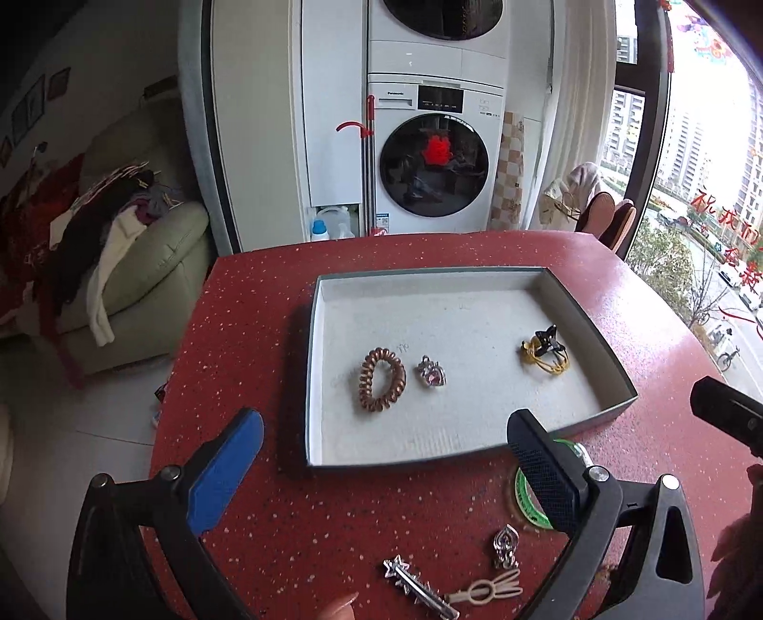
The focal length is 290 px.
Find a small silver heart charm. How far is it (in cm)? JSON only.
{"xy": [431, 372], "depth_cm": 24.6}
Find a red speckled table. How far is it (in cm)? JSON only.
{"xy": [266, 514], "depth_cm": 16.9}
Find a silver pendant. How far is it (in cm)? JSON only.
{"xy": [506, 548], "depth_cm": 14.6}
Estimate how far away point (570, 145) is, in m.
0.905
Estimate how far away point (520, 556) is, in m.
0.143
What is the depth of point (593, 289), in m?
0.373
